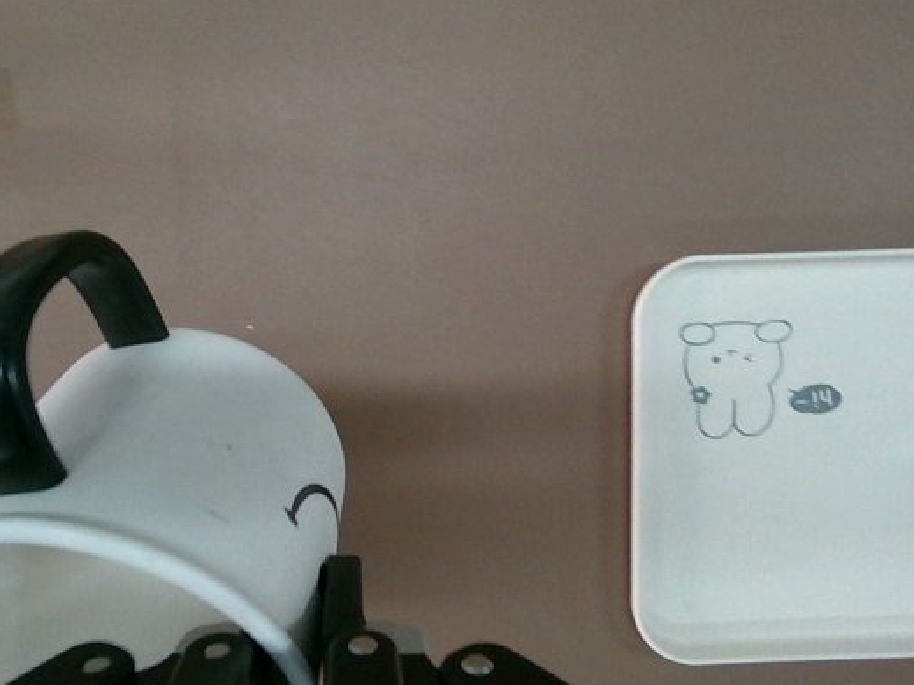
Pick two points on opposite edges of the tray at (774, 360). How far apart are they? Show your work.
Real size: about 21.9 cm
Opposite edges: (774, 255), (774, 659)
Size in the image = 659 - 255 = 404 px
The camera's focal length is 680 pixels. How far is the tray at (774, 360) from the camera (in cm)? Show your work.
Distance from the camera = focal length * real size / size in the image = 680 * 21.9 / 404 = 36.9 cm
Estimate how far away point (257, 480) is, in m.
0.137
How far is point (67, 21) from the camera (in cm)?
34.2
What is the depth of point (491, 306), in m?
0.356
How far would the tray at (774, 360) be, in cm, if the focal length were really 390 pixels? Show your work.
Distance from the camera = focal length * real size / size in the image = 390 * 21.9 / 404 = 21.1 cm
